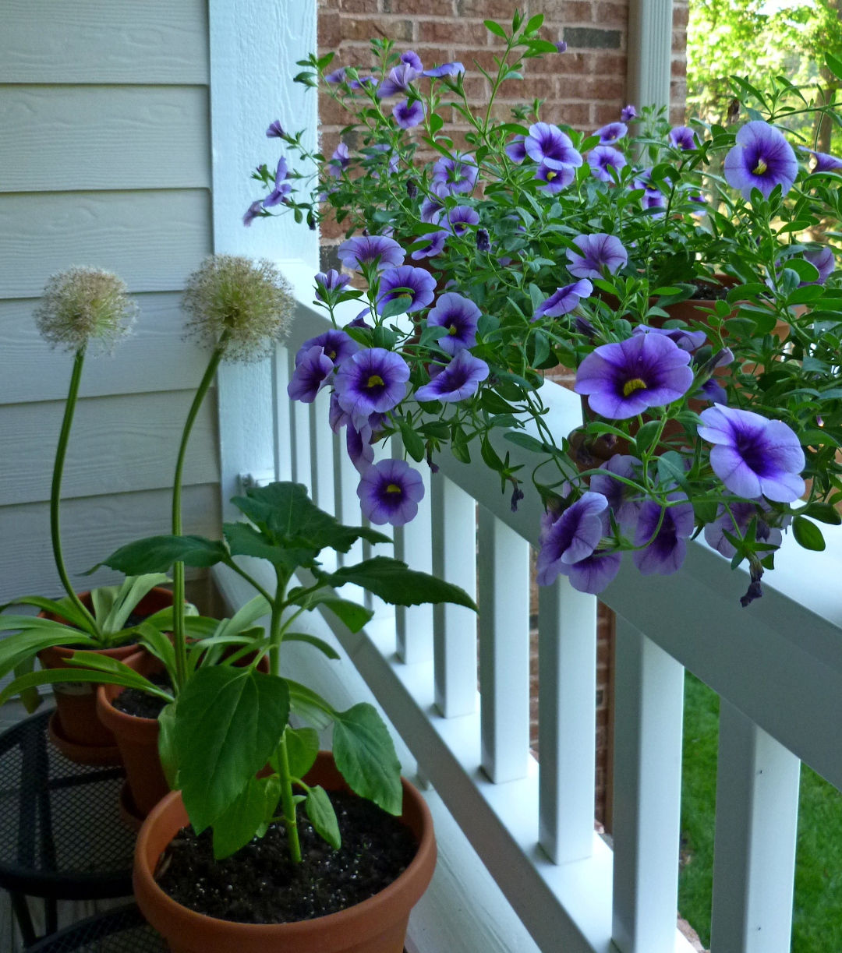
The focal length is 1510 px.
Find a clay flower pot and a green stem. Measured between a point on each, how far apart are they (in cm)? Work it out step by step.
Clay flower pot: at (82, 695), depth ≈ 191.8 cm
Green stem: at (178, 511), depth ≈ 187.3 cm
Offset across the image ≈ 26.8 cm
Depth offset = 191.8 − 187.3 = 4.5 cm
Straight-line distance = √(offset across the image² + depth offset²) = √(26.8² + 4.5²) = 27.2 cm
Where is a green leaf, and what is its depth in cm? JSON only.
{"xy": [225, 735], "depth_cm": 131.9}
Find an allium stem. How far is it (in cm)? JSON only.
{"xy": [58, 478], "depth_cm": 198.5}
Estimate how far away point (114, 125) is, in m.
2.264
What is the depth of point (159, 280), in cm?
235.5
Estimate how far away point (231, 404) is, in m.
2.455
